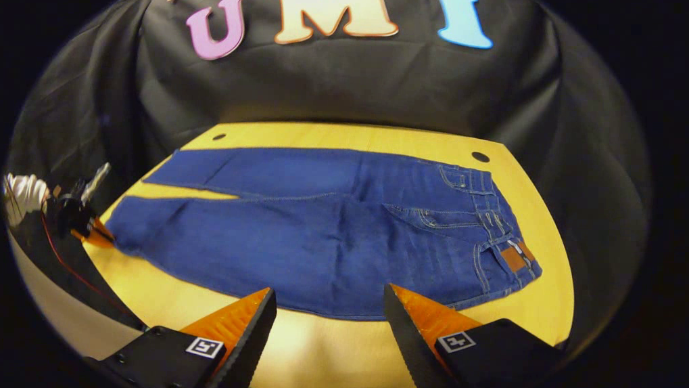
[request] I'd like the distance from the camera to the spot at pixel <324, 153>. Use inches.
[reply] 18.4
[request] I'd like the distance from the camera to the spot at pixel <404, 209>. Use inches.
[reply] 13.3
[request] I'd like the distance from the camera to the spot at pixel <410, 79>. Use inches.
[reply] 19.2
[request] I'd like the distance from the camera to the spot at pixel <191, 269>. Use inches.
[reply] 9.6
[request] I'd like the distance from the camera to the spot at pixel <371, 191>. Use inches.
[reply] 14.6
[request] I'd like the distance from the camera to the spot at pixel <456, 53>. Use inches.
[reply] 15.7
